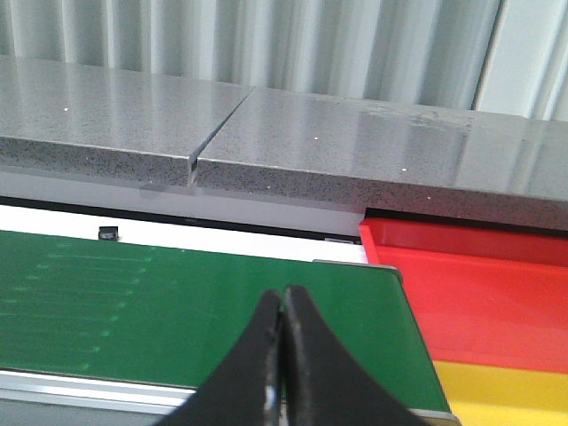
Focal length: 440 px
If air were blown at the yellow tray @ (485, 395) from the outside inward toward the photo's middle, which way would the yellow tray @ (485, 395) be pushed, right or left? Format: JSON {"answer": "left"}
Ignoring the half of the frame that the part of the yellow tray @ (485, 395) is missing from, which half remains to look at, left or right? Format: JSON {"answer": "right"}
